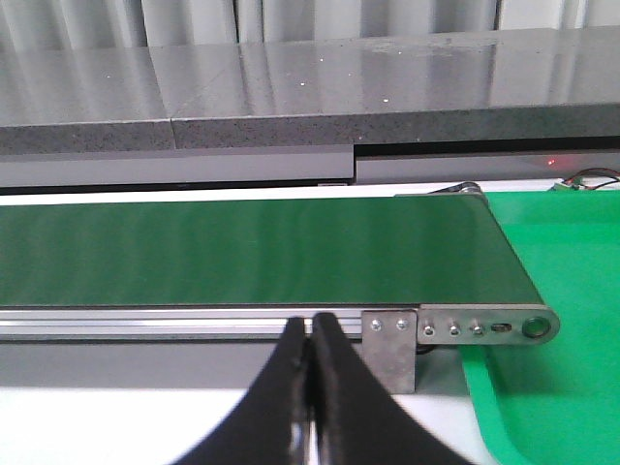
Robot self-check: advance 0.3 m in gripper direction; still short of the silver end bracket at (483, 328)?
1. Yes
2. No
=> 2.
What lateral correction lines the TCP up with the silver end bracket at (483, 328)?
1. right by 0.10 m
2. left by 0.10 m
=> 1.
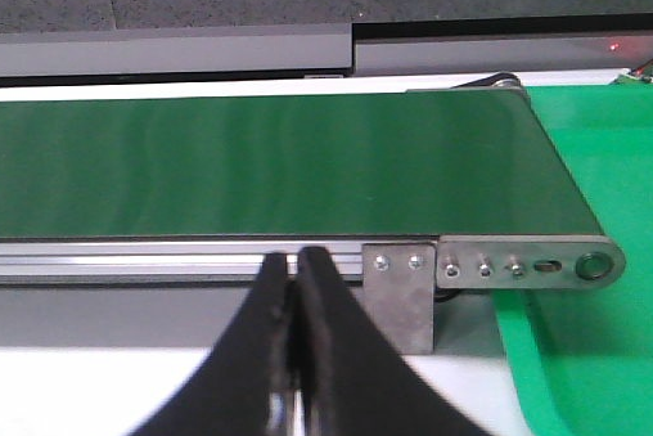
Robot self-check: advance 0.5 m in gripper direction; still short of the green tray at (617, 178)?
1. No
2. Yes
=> 1.
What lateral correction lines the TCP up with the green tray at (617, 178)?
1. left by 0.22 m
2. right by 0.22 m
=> 2.
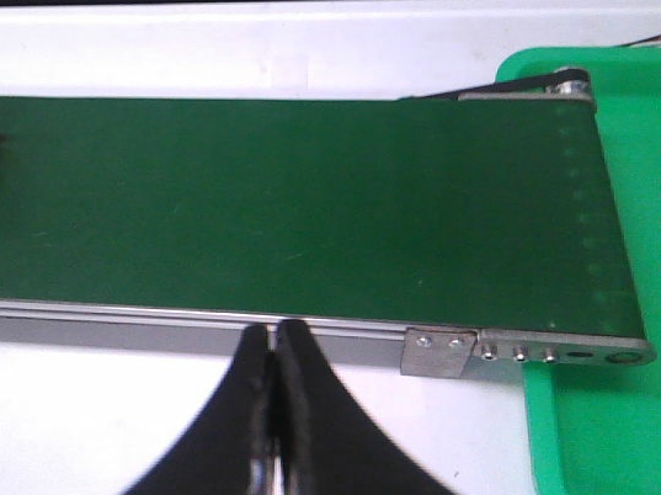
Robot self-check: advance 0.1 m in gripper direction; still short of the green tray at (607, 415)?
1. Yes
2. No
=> 1.
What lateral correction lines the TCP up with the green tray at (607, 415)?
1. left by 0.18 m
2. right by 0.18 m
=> 2.
